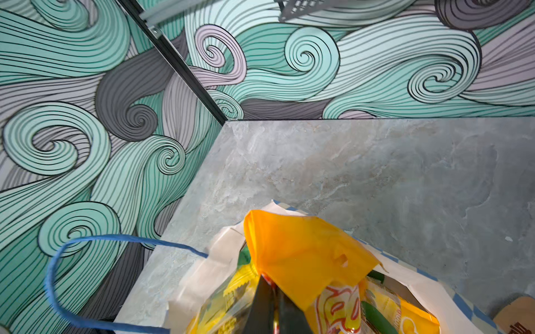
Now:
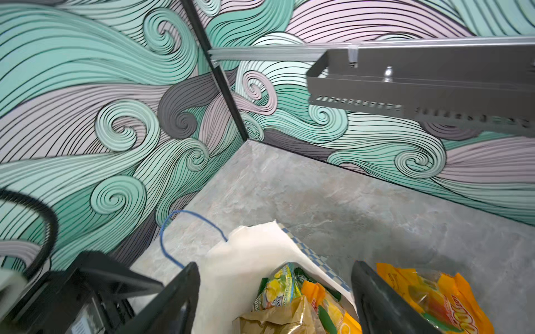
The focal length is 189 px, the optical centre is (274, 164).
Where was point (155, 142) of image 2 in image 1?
[106, 151]
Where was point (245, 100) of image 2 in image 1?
[208, 73]
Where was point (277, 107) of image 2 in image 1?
[248, 67]
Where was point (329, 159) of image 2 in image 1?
[325, 114]
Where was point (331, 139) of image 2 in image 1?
[322, 87]
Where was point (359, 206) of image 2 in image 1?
[376, 157]
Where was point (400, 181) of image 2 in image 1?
[418, 113]
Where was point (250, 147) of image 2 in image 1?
[231, 128]
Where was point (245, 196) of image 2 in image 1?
[236, 185]
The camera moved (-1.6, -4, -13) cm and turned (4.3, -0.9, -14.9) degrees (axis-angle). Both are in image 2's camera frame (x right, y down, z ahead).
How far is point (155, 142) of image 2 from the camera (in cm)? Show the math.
In image 1: (106, 151)
Lens distortion: small
Corrected for the turn = (106, 151) rotated by (-4.3, 0.9, 14.9) degrees = (120, 124)
Parallax in x = 120 - 155 = -35 px
Pixels from centre = 120 - 274 = -154 px
Depth = (focal length * move right - pixels from centre * move ahead) / parallax = (189 * (-1.6) - (-154) * (-13)) / (-35) = (-302.4 - 2002) / (-35) = -2304.4 / (-35) = 65.8 cm
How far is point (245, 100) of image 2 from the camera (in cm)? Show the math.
In image 1: (208, 73)
Lens distortion: small, but non-square pixels can throw off triangulation
Estimated depth ≈ 81.4 cm
